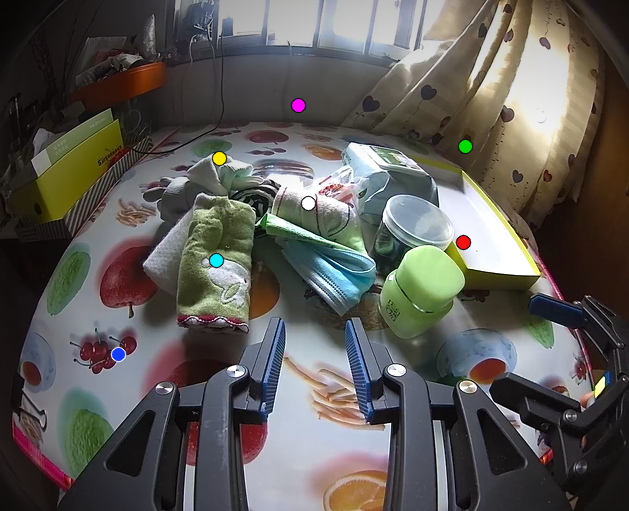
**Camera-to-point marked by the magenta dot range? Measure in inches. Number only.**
22.4

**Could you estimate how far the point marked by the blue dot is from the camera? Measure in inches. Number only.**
5.6

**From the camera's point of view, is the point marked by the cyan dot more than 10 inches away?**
No

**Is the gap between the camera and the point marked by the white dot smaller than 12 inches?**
Yes

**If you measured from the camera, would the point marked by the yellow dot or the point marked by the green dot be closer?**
point marked by the yellow dot

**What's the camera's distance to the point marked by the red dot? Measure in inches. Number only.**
11.0

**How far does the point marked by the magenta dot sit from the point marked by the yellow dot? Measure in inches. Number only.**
19.2

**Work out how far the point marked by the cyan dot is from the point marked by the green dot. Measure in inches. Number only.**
31.1

